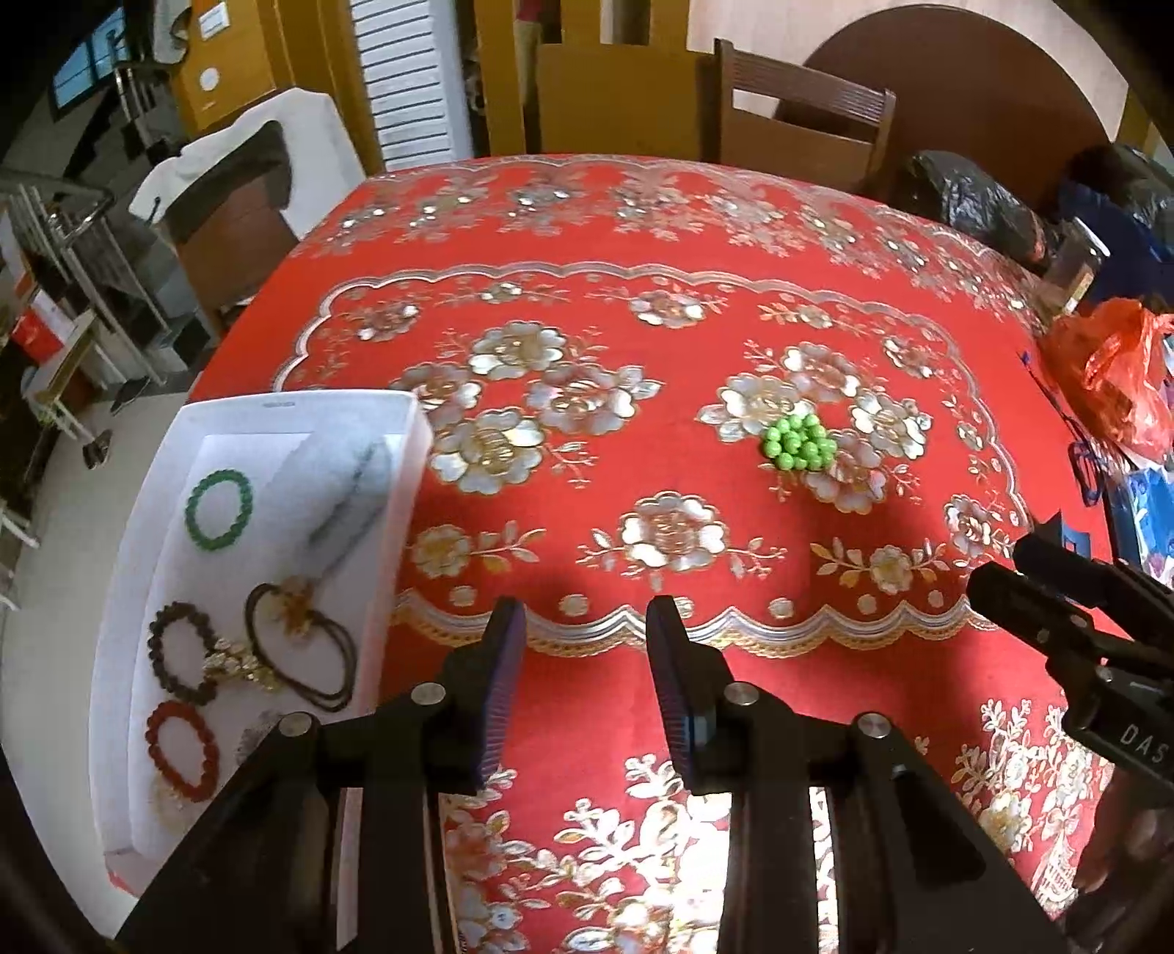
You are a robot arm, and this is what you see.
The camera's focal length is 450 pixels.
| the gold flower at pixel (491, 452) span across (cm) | 6.1 |
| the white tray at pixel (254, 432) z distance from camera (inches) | 9.5 |
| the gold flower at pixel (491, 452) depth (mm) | 237 |
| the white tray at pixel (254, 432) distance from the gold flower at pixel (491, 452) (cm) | 17.3 |
